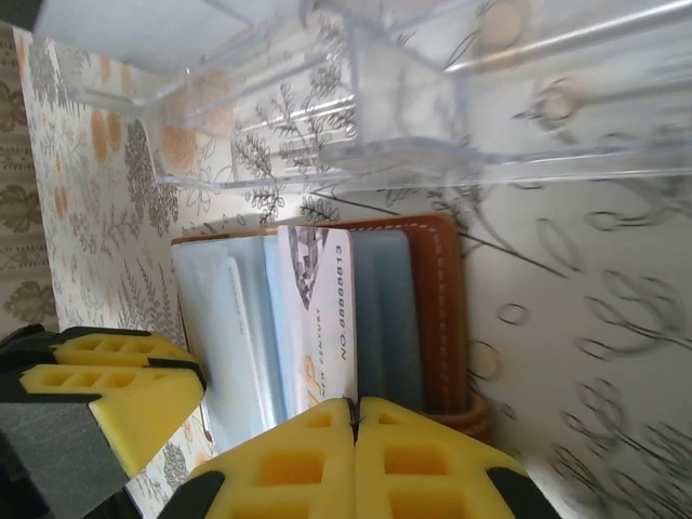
Pixel column 506, row 211 is how far from pixel column 666, row 35?
A) 202 millimeters B) 64 millimeters C) 36 millimeters D) 114 millimeters
=> C
Quick sanity check: pixel column 666, row 35 more than 94 millimeters out from the camera?
A) No B) Yes
=> A
Can you tell how far pixel column 307, row 159 is from the camera?
A) 57 millimeters B) 85 millimeters C) 127 millimeters D) 38 millimeters
=> C
How far does the camera sit from pixel column 506, row 211?
A) 59 millimeters B) 84 millimeters C) 172 millimeters D) 120 millimeters
=> B
How far is pixel column 629, row 406 from pixel column 307, row 159?
A) 174 millimeters B) 99 millimeters C) 57 millimeters
=> B
